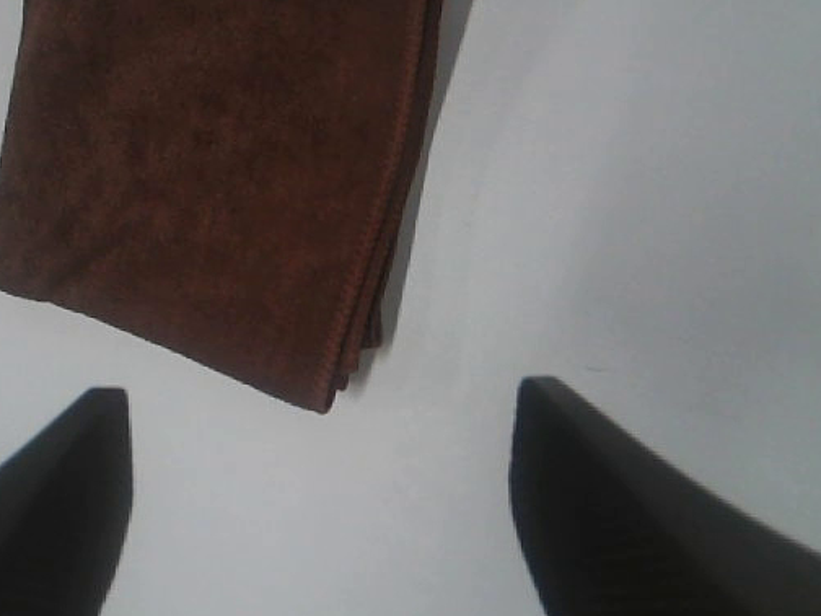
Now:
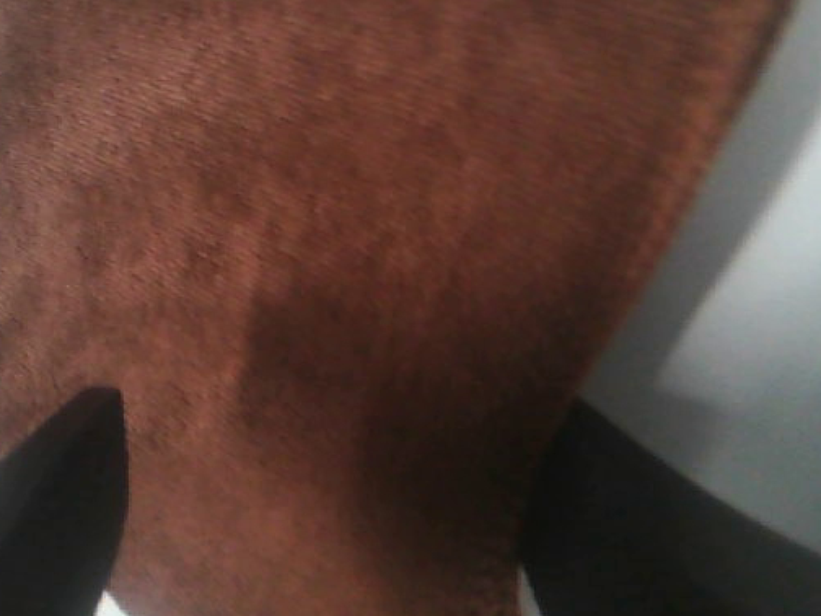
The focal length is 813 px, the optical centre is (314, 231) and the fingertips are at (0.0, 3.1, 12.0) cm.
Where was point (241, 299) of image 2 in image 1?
[225, 153]
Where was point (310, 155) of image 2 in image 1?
[259, 76]
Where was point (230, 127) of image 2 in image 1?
[218, 70]
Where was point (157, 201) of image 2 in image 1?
[176, 115]
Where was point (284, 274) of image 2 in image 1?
[249, 134]
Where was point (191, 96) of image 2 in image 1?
[196, 58]
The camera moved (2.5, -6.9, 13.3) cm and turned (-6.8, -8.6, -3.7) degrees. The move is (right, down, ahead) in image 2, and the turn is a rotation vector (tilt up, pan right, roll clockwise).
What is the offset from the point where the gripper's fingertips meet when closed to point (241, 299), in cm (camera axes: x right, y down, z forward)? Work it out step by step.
In image 1: (225, 153)
Lens distortion: small
Corrected for the turn = (225, 153) rotated by (6.8, 8.6, 3.7) degrees = (355, 53)
Parallax in y = 53 - 299 = -246 px
Pixels from centre = 53 - 231 = -178 px
Depth = (focal length × move down - pixels from centre × move ahead) / parallax = (813 × (-6.9) - (-178) × 13.3) / (-246) = (-5609.7 - (-2367.4)) / (-246) = -3242.3 / (-246) = 13.2 cm
Right of the camera = (x - centre x) × depth / focal length = (241 - 314) × 13.2 / 813 = -1.2 cm
Down from the camera = (y - centre y) × depth / focal length = (299 - 231) × 13.2 / 813 = 1.1 cm
From the fingertips = (right, down, depth) - fingertips = (-1.2, 1.1, 13.2) - (0.0, 3.1, 12.0) = (-1.2, -2.0, 1.2) cm
Would closing now pinch that exact spot? no
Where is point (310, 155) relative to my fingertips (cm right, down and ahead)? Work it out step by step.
In image 1: (259, 76)
Lens distortion: small
Corrected for the turn = (259, 76) rotated by (6.8, 8.6, 3.7) degrees = (395, -27)
Parallax in y = -27 - 155 = -182 px
Pixels from centre = -27 - 231 = -258 px
Depth = (focal length × move down - pixels from centre × move ahead) / parallax = (813 × (-6.9) - (-258) × 13.3) / (-182) = (-5609.7 - (-3431.4)) / (-182) = -2178.3 / (-182) = 12.0 cm
Right of the camera = (x - centre x) × depth / focal length = (310 - 314) × 12.0 / 813 = -0.1 cm
Down from the camera = (y - centre y) × depth / focal length = (155 - 231) × 12.0 / 813 = -1.1 cm
From the fingertips = (right, down, depth) - fingertips = (-0.1, -1.1, 12.0) - (0.0, 3.1, 12.0) = (-0.1, -4.2, 0.0) cm
Would closing now pinch that exact spot? no
